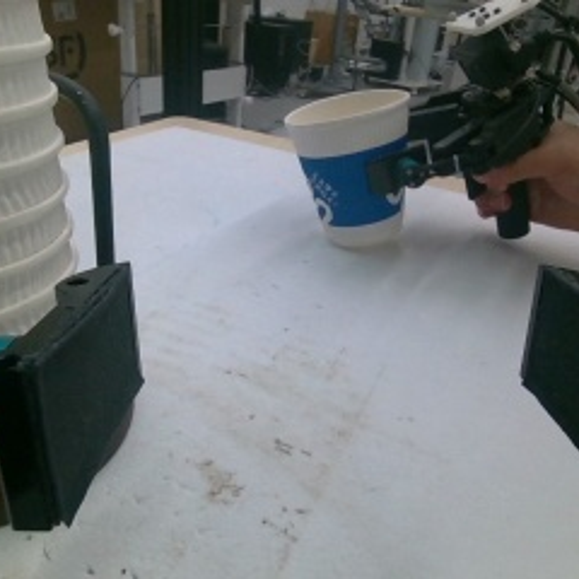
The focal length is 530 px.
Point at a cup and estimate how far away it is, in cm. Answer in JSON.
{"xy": [351, 126], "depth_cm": 32.6}
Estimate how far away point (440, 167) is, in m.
0.33
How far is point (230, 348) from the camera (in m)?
0.27
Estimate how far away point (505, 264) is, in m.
0.38
